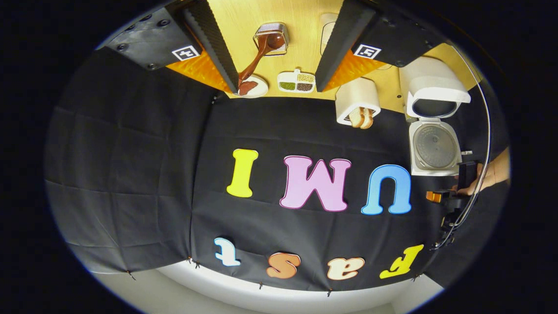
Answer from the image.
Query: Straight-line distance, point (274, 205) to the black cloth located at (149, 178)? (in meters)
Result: Approximately 0.730 metres.
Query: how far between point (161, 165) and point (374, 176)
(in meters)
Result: That's roughly 1.194 metres.
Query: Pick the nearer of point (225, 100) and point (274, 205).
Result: Point (274, 205) is closer.
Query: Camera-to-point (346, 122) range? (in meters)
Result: 0.649 metres from the camera.
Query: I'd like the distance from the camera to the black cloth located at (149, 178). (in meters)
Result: Somewhere near 0.637 metres.
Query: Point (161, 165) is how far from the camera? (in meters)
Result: About 0.707 metres.
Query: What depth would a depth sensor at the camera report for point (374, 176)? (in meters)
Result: Roughly 0.755 metres.
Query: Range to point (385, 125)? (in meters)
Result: Close to 0.779 metres.
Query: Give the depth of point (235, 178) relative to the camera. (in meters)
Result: 0.878 metres from the camera.
